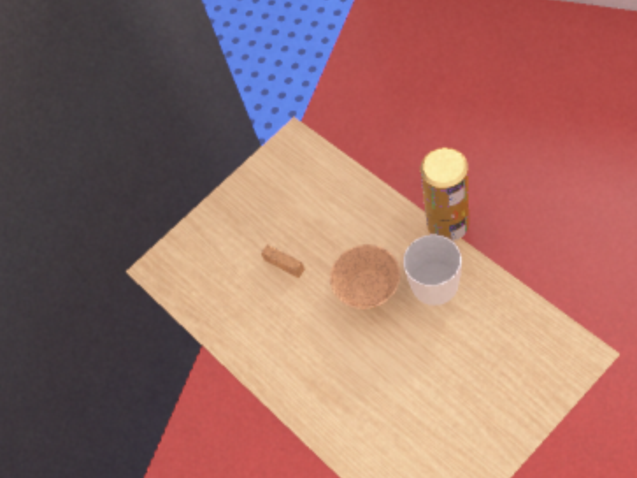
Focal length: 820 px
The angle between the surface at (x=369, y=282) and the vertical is 90°.
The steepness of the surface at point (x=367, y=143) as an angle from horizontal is 0°.
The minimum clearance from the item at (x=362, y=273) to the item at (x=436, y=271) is 7 millimetres.
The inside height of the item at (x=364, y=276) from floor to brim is 32 millimetres.
